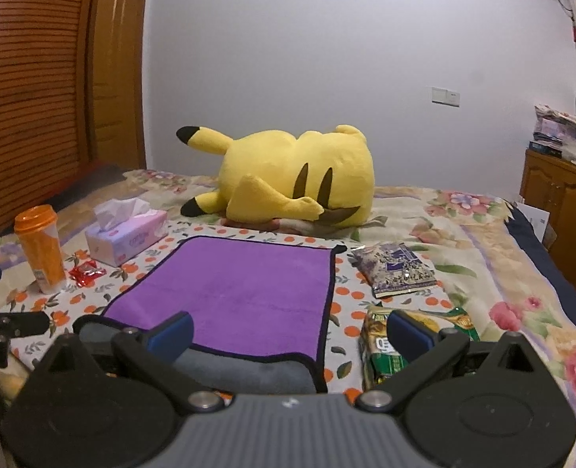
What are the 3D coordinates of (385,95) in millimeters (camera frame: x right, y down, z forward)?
(546, -788, 1463)

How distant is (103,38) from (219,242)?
5.719 ft

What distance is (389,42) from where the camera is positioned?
1.331 m

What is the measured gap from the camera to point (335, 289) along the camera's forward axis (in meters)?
0.433

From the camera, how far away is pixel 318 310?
38.0cm

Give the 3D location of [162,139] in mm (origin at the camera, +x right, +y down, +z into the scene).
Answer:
(-892, -677, 1881)

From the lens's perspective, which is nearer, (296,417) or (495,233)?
(296,417)

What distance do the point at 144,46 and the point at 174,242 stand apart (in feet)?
6.286

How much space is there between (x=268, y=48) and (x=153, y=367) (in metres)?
1.833

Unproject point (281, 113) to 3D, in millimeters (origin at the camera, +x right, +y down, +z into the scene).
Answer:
(-39, -716, 1643)

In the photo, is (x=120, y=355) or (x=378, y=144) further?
(x=378, y=144)

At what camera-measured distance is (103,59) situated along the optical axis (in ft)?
4.304

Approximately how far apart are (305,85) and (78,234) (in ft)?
4.696

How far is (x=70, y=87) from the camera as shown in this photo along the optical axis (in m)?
0.726

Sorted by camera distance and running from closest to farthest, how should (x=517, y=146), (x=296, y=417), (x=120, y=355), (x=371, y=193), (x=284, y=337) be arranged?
(x=296, y=417) → (x=120, y=355) → (x=284, y=337) → (x=371, y=193) → (x=517, y=146)

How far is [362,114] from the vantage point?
1537 millimetres

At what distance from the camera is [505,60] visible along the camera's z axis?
1.151m

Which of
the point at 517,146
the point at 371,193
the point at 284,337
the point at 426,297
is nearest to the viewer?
the point at 284,337

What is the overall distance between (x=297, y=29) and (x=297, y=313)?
1.669 meters

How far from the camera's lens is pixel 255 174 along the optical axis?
0.655 meters

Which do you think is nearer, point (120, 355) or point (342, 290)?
point (120, 355)

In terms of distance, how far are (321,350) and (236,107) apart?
169.0cm

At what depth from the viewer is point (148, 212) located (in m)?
0.563
